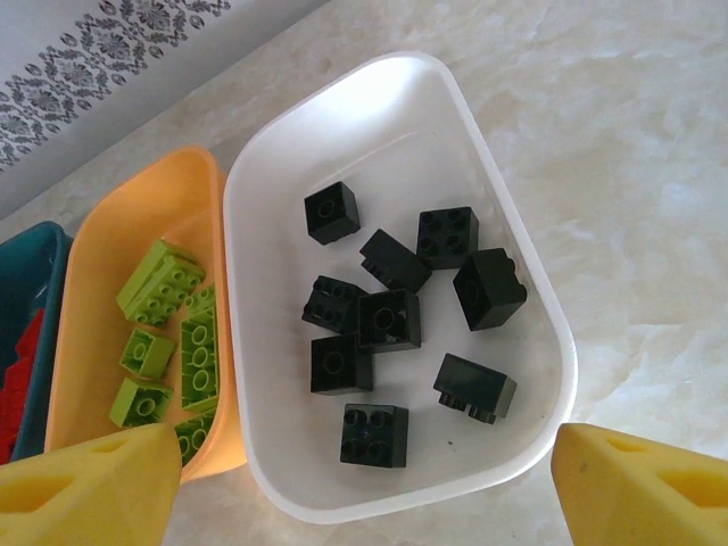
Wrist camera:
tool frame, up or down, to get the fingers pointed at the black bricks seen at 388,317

For pointing at the black bricks seen at 388,317, the required vertical shift in the gripper's own frame is down.

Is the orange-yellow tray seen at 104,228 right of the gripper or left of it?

Left, that's it.

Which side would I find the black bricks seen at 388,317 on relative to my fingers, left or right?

It's right for the black bricks seen at 388,317.

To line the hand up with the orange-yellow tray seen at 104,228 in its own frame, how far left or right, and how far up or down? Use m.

In the gripper's own frame, pointing the fingers straight at the orange-yellow tray seen at 104,228 calls for a shift of 0.223 m to the left and 0.055 m down.

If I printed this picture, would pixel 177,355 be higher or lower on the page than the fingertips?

In the picture, pixel 177,355 appears higher than the fingertips.

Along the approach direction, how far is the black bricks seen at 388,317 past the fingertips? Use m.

Still 0.152 m.

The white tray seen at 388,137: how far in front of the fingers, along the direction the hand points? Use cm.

Something like 26.1 cm.

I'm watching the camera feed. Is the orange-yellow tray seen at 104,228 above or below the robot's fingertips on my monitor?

In the frame, the orange-yellow tray seen at 104,228 is above the robot's fingertips.

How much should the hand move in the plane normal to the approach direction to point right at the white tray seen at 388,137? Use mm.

The sideways and vertical offset from the gripper's axis to the white tray seen at 388,137 is 18 mm to the right and 24 mm up.

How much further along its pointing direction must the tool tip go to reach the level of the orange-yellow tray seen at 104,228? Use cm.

Estimated 29.5 cm.

